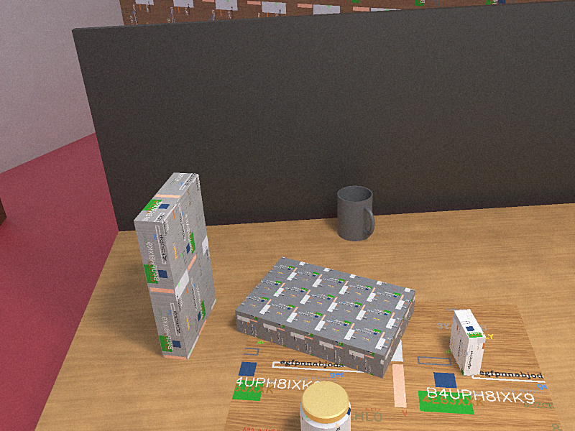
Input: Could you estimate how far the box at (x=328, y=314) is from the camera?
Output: 104.6 cm
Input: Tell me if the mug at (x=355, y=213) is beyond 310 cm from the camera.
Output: nope
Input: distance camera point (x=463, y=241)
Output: 134.2 cm
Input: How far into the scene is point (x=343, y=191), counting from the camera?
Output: 137.9 cm
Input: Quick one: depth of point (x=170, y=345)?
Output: 102.8 cm
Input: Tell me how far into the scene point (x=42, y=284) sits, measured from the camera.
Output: 264.2 cm
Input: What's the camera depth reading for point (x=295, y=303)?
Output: 108.0 cm
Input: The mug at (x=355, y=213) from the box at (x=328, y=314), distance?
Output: 35.1 cm
